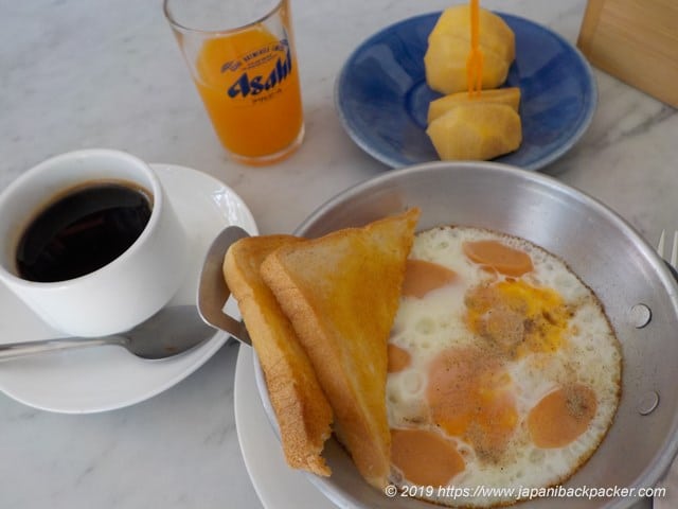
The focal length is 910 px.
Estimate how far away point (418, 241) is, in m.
0.44
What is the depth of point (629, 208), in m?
0.47
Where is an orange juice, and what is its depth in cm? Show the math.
Pixel: (251, 93)
Edges: (233, 33), (272, 160)
Apparent size = √((272 - 233)² + (160 - 33)²) = 133 px
Physical size ≈ 7.0 cm
Depth = focal length × physical size / apparent size = 910 × 7.0 / 133 = 47.9 cm
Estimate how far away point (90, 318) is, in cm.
39.7
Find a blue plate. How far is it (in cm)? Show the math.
Pixel: (407, 95)
Edges: (335, 93), (595, 93)
Apparent size = 595 - 335 = 260 px
Physical size ≈ 14.5 cm
Depth = focal length × physical size / apparent size = 910 × 14.5 / 260 = 50.8 cm
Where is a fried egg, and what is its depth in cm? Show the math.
Pixel: (495, 368)
Edges: (495, 232), (495, 504)
Apparent size = 504 - 232 = 272 px
Physical size ≈ 12.0 cm
Depth = focal length × physical size / apparent size = 910 × 12.0 / 272 = 40.1 cm
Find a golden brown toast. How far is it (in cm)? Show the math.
Pixel: (348, 323)
Edges: (339, 230), (373, 485)
Apparent size = √((373 - 339)² + (485 - 230)²) = 257 px
Physical size ≈ 10.8 cm
Depth = focal length × physical size / apparent size = 910 × 10.8 / 257 = 38.2 cm
